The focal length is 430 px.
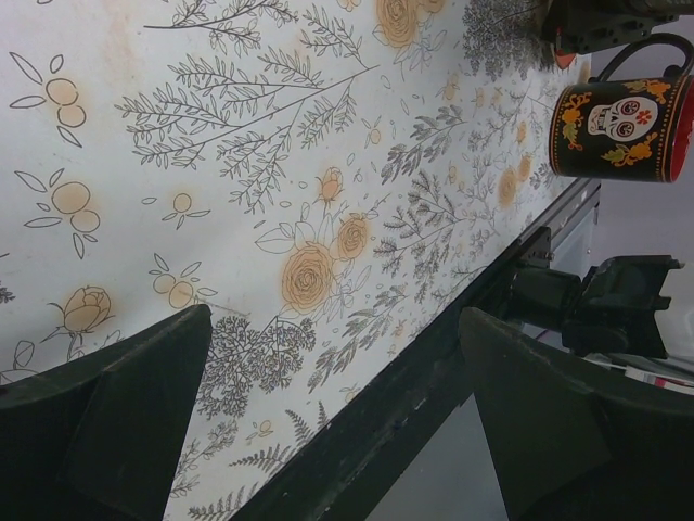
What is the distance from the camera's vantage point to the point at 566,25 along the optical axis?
29.5cm

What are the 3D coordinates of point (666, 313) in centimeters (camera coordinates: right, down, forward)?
(25.7, 3.8, 33.0)

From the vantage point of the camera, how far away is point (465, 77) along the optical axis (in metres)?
0.32

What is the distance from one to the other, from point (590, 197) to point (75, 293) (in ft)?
2.19

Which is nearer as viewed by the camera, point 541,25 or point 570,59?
point 541,25

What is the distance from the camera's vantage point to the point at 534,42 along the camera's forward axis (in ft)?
1.29

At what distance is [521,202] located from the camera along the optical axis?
44.5 centimetres

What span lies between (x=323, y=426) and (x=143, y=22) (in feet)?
0.81

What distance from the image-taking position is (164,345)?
111 millimetres

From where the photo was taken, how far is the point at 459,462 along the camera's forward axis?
47.5cm

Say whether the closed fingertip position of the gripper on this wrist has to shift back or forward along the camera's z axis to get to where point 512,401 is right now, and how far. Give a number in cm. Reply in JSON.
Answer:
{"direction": "back", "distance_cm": 4.5}

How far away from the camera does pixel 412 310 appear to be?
33.8 centimetres

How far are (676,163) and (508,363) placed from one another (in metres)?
0.44

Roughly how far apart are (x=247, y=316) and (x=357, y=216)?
0.308 ft

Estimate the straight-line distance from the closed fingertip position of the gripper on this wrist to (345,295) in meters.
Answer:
0.13

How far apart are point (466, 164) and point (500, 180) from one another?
0.07 meters

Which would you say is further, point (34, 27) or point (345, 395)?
point (345, 395)

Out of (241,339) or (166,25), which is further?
(241,339)

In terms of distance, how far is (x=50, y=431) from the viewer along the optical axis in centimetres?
6.8

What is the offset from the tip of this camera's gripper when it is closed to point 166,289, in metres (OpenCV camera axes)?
(-0.075, -0.007, 0.040)

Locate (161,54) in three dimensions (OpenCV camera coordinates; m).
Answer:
(-0.070, -0.083, 0.167)

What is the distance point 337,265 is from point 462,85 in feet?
0.58

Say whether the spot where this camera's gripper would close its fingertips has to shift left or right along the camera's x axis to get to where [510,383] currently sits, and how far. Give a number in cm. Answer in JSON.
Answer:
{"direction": "right", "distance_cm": 4.4}

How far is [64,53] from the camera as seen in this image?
14.5cm

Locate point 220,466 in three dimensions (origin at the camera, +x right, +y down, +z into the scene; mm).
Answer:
(-65, 110, 231)

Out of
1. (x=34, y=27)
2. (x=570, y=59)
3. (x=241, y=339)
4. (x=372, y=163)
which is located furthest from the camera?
(x=570, y=59)

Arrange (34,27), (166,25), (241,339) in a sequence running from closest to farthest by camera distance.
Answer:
1. (34,27)
2. (166,25)
3. (241,339)
